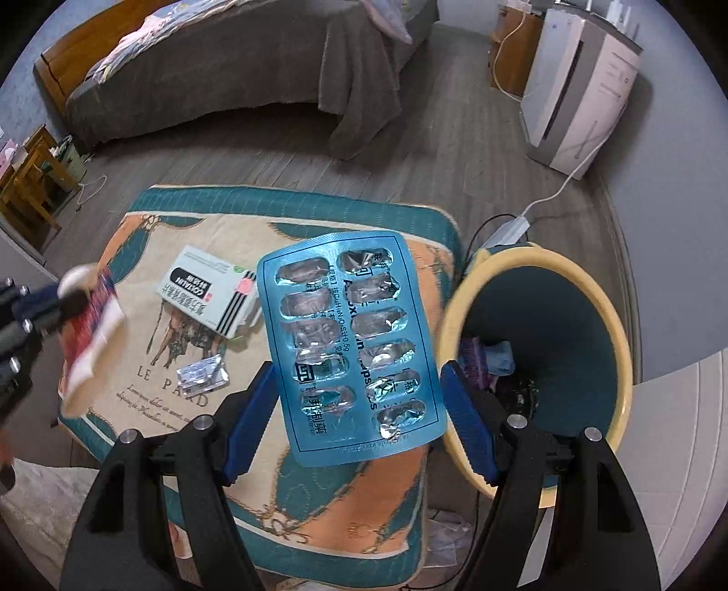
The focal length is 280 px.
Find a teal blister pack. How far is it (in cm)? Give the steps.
Position in the image: (350, 345)
Endpoints: (273, 362), (428, 330)
Size in the image = √((428 - 273)² + (362 - 330)²) = 158 px
Actual size ≈ 6.5 cm
Distance from the camera = focal length · actual size / size in the image = 280 · 6.5 / 158 = 11.5 cm
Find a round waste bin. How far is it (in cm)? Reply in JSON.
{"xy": [527, 296], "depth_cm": 29.0}
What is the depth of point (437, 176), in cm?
67.2
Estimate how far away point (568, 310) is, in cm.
27.6
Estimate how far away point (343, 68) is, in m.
0.48
